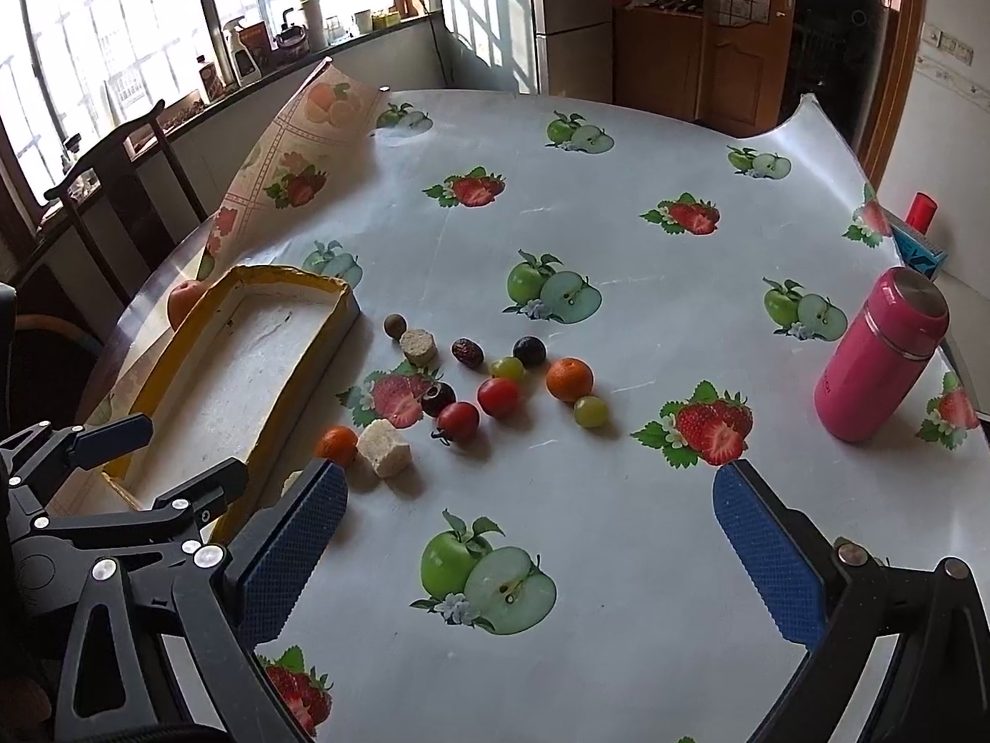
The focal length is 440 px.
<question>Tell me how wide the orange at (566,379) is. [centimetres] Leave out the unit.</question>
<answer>3.6</answer>
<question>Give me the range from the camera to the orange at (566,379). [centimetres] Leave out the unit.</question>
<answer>32.8</answer>
